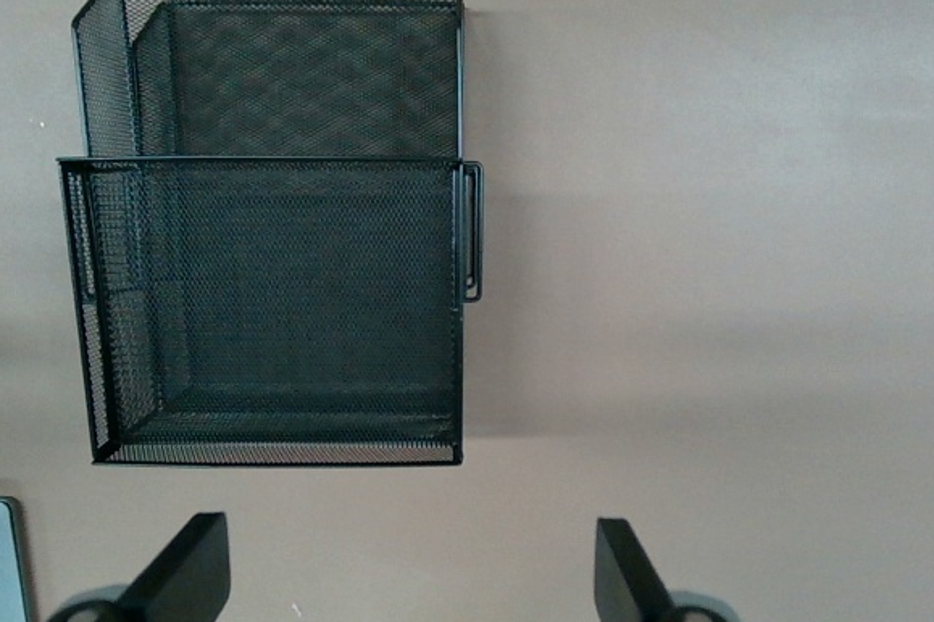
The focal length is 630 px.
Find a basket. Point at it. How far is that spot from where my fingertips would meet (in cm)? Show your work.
Where the fingertips would meet: at (417, 532), depth ≈ 16.4 cm
Basket: at (273, 202), depth ≈ 52.3 cm
Ahead = object depth - fingertip depth = 52.3 - 16.4 = 35.9 cm
Right of the fingertips ≈ -14.5 cm
Down from the fingertips ≈ -14.6 cm
Straight-line distance = sqrt(ahead^2 + right^2 + down^2) = sqrt(35.9^2 + (-14.5)^2 + (-14.6)^2) = 41.4 cm
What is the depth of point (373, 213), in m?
0.524
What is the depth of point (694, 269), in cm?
53.9
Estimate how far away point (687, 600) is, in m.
0.584
